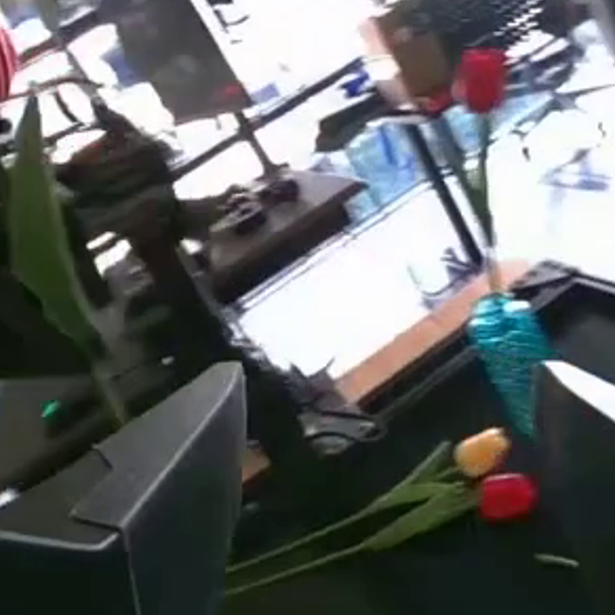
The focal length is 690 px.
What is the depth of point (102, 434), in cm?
103.0
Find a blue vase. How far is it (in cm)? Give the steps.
Location: (506, 333)
Opposite edges: (489, 373), (550, 345)
Apparent size = √((550 - 489)² + (373 - 345)²) = 67 px
Real size ≈ 5.7 cm
Depth = focal length · real size / apparent size = 690 · 5.7 / 67 = 58.7 cm
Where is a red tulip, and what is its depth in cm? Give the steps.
Location: (479, 87)
Opposite edges: (480, 49), (480, 112)
Apparent size = 112 - 49 = 63 px
Real size ≈ 4.4 cm
Depth = focal length · real size / apparent size = 690 · 4.4 / 63 = 48.2 cm
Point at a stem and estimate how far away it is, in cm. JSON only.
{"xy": [356, 548], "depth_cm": 60.1}
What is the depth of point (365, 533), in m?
0.61
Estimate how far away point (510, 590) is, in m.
0.49
